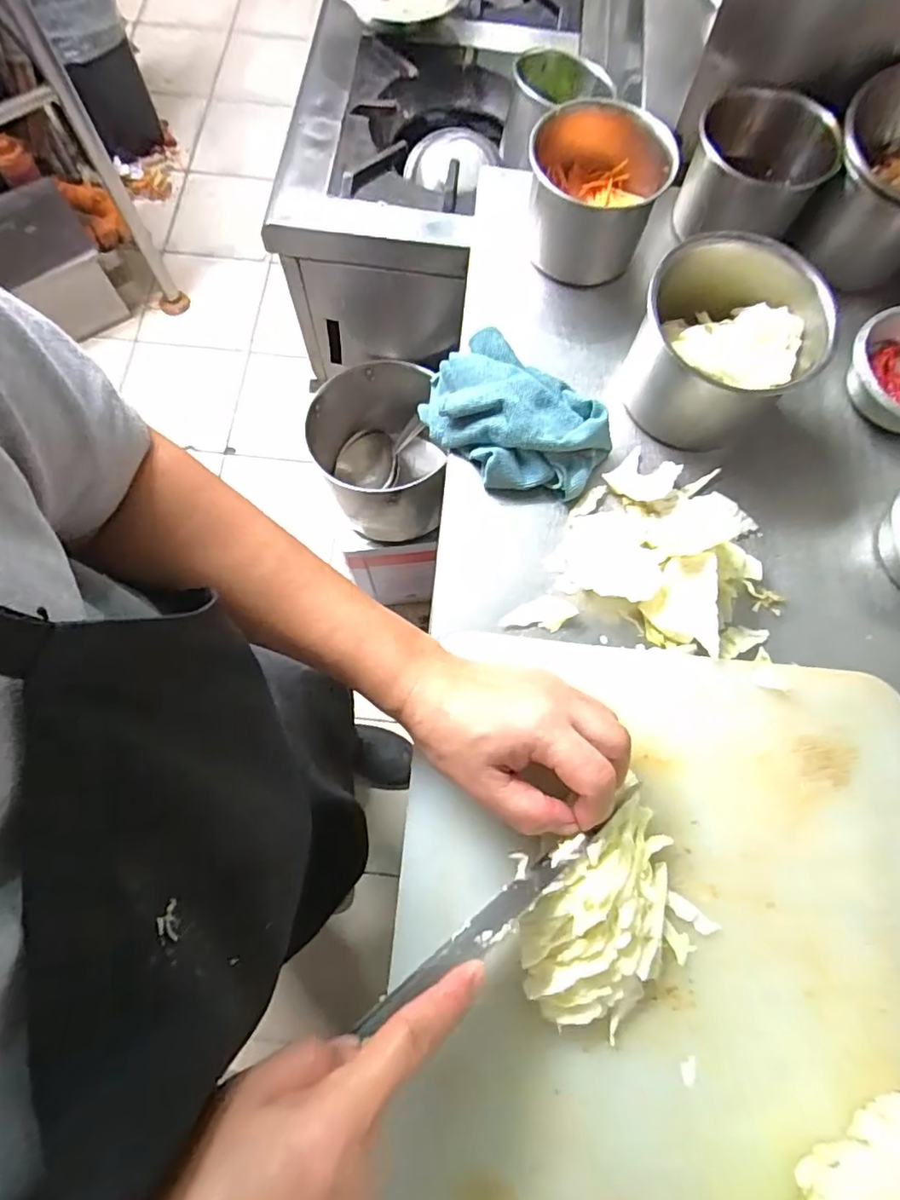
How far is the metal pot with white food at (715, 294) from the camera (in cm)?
45.5
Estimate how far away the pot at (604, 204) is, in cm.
51.9
